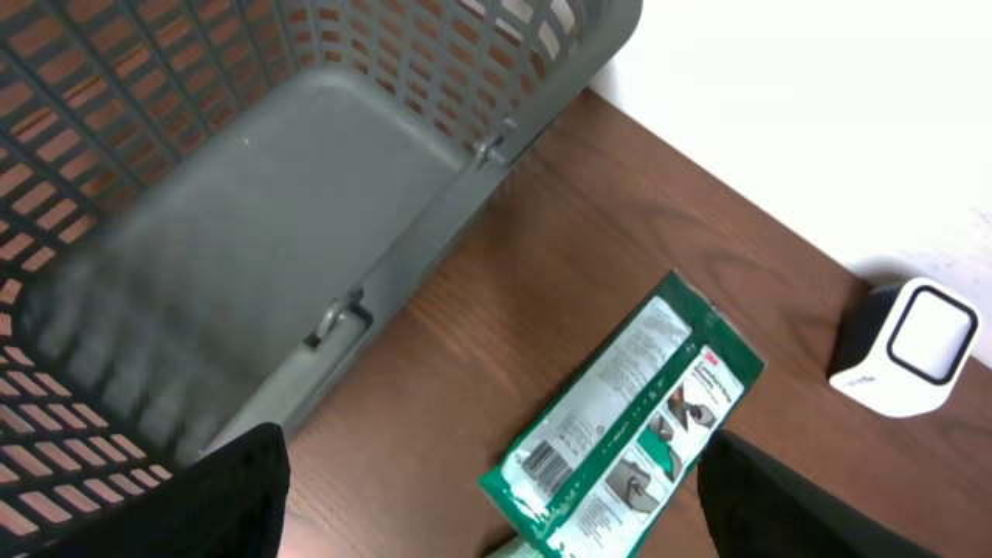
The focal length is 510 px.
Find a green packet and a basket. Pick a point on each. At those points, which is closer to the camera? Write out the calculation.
Green packet: at (583, 481), depth ~ 42.3 cm
Basket: at (326, 123), depth ~ 50.9 cm
Depths: 42.3 < 50.9
Answer: green packet
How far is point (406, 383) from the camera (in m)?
0.45
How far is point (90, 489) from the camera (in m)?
0.28
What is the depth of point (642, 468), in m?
0.45
